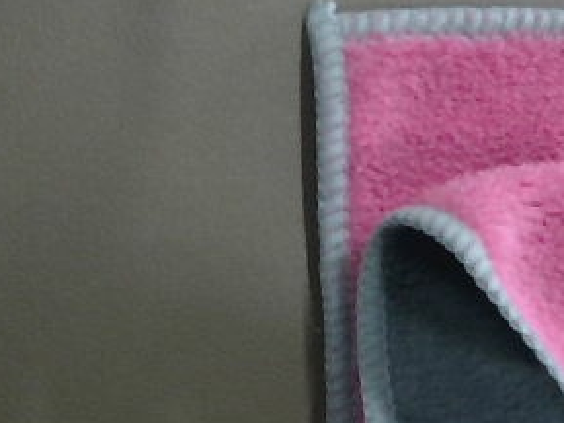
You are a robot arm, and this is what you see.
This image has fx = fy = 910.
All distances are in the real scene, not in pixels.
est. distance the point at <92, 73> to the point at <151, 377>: 5.7cm.
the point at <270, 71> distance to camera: 17.6cm.
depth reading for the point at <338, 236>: 17.9cm.
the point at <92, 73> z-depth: 16.6cm.
